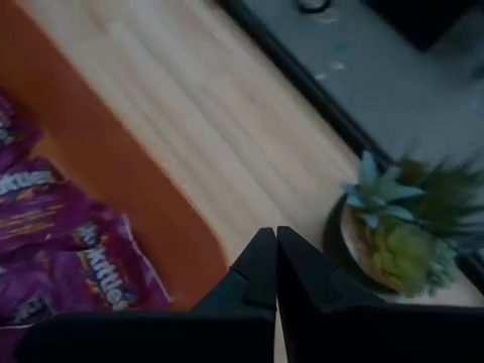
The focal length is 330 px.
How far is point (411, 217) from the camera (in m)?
0.249
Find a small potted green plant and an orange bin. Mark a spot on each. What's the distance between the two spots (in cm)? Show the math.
Small potted green plant: pixel (402, 225), depth ≈ 25.3 cm
Orange bin: pixel (83, 127), depth ≈ 23.4 cm
Difference in the image plane ≈ 24.9 cm
Depth difference = 25.3 - 23.4 = 1.9 cm
Distance = sqrt(difference in the image plane^2 + depth difference^2) = sqrt(24.9^2 + 1.9^2) = 25.0 cm
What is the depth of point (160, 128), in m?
0.336
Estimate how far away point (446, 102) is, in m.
1.918
